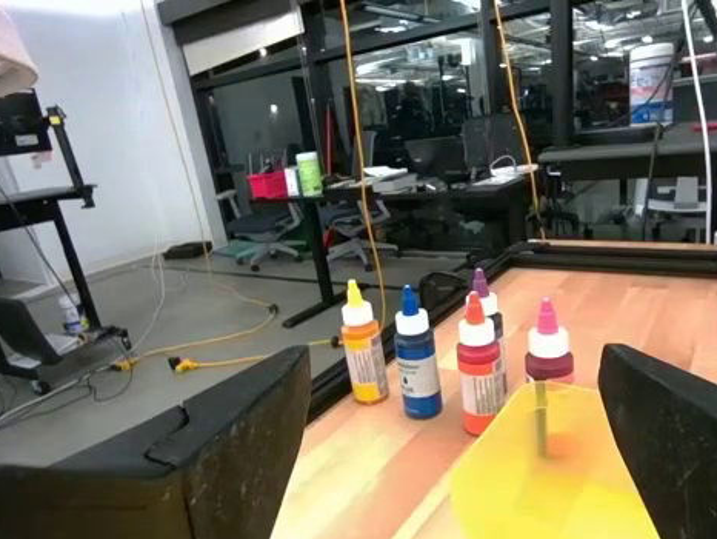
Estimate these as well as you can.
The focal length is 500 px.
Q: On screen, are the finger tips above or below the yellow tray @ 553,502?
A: above
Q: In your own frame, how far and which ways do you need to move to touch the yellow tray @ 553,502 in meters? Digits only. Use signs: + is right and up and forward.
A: (+0.084, -0.204, +0.173)
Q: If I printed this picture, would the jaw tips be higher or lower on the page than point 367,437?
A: higher
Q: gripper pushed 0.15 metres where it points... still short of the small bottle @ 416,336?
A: yep
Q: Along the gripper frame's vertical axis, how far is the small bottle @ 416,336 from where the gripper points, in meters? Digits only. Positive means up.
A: -0.137
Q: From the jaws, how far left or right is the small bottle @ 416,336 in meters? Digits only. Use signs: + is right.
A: -0.010
